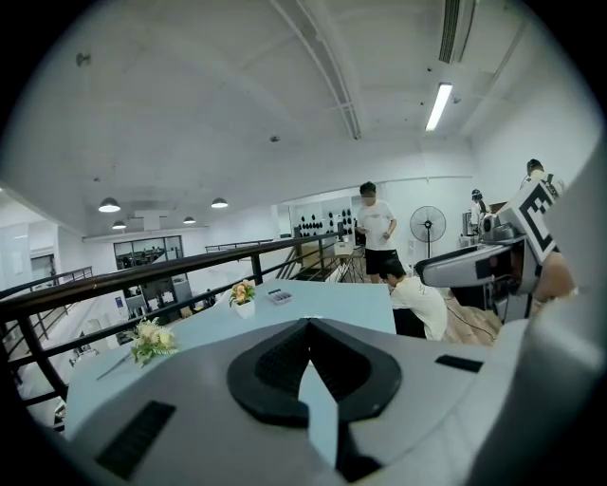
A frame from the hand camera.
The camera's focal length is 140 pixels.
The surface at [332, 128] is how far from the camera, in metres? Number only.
2.76
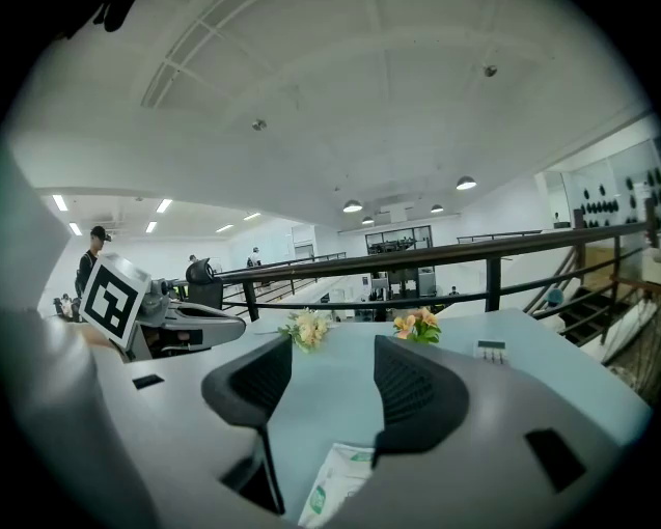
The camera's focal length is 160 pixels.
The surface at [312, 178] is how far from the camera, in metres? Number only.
3.93
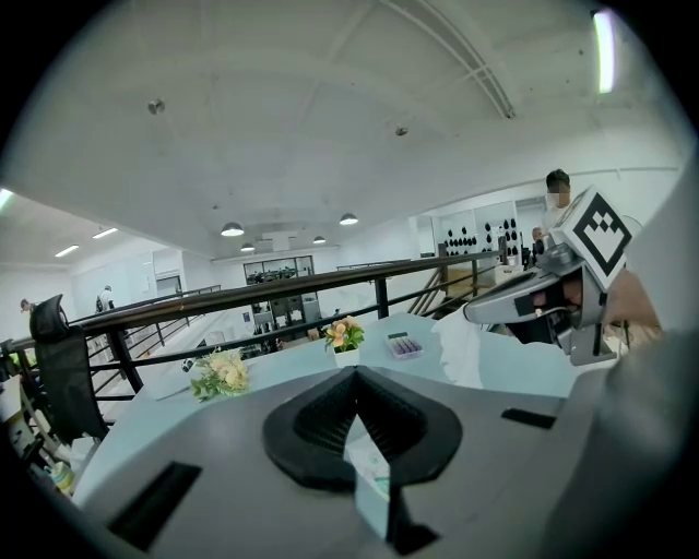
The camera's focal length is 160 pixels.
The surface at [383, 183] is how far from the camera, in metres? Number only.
4.03
